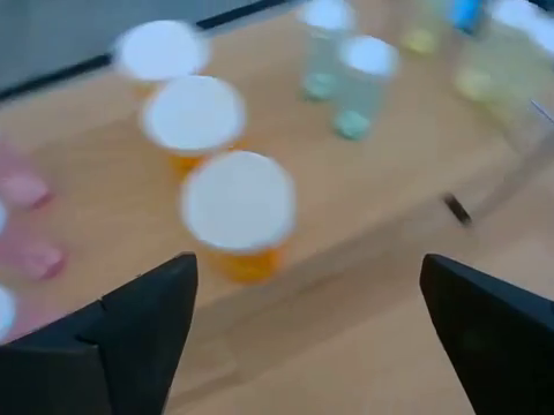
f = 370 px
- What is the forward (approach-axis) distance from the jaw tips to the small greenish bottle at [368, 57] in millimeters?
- 121 mm
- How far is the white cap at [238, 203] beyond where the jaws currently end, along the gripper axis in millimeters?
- 55 mm
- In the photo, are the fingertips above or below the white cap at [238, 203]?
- below
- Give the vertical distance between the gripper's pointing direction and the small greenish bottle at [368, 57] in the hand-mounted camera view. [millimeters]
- 65 mm up
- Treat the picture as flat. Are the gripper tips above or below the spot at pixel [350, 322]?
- above
